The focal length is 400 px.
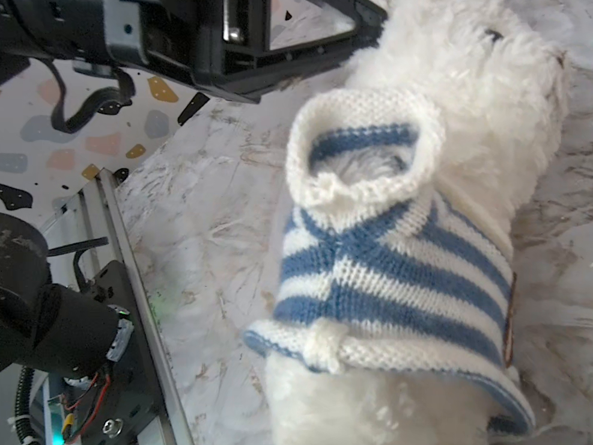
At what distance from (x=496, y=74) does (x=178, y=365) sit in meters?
0.311

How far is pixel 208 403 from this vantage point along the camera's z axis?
316 millimetres

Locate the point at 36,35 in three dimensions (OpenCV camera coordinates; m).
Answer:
(-0.107, -0.075, 0.220)

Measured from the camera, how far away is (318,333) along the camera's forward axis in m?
0.119

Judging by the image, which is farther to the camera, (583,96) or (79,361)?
(79,361)

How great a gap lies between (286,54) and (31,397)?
0.411 metres

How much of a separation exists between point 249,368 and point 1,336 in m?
0.159

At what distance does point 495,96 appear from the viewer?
0.162 m

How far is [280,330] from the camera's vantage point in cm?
12.9

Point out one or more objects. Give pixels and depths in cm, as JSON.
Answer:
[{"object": "blue-and-white striped knitted sweater", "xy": [393, 286], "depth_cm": 12.2}]

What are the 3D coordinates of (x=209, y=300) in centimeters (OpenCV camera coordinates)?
(-6.9, 6.5, 37.8)

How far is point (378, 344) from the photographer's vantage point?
113 mm

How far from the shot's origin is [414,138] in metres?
0.130

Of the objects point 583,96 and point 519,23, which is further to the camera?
point 583,96

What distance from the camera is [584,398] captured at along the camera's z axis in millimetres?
169

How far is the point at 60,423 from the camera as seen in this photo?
0.395m

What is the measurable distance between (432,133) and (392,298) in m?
0.050
